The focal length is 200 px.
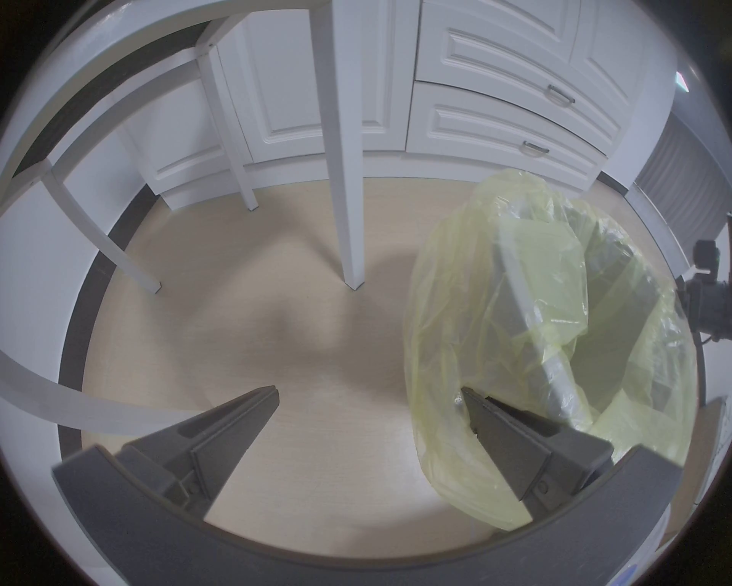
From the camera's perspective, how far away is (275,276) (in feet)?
1.171

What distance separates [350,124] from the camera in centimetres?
12.6

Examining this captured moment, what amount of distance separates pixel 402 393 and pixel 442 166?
577mm

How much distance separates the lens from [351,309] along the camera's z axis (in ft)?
1.066

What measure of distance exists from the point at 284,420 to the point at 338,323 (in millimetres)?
169

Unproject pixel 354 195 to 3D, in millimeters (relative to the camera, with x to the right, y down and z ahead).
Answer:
(-11, -99, 188)

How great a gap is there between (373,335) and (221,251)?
0.392 metres

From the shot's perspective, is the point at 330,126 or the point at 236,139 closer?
the point at 330,126

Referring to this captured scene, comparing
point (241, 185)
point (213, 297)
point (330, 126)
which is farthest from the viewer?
point (241, 185)

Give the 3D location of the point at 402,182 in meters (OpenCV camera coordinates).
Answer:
(0.102, -0.313, 0.508)

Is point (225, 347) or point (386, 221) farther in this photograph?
point (386, 221)

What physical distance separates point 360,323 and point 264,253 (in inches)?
9.95

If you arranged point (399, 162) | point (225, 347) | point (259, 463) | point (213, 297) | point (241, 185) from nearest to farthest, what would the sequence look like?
point (259, 463)
point (225, 347)
point (213, 297)
point (241, 185)
point (399, 162)

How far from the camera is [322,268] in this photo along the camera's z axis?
1.198 ft

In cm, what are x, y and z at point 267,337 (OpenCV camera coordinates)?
(-16.1, 7.2, 29.9)

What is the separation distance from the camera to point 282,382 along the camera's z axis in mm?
267

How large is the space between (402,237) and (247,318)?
0.341 metres

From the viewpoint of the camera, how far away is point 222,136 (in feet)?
0.910

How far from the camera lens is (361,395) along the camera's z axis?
0.262 meters

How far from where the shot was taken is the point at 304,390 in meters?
0.263

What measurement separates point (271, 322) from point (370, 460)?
0.852ft

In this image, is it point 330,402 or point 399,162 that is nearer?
point 330,402

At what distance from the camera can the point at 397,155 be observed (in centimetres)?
45.7
